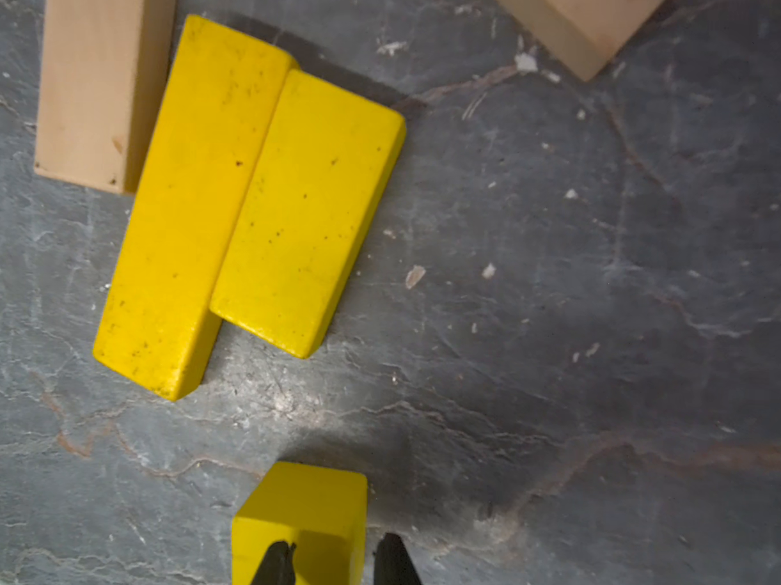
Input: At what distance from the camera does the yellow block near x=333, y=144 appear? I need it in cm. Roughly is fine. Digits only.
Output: 10
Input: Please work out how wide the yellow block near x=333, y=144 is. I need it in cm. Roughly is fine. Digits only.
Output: 3
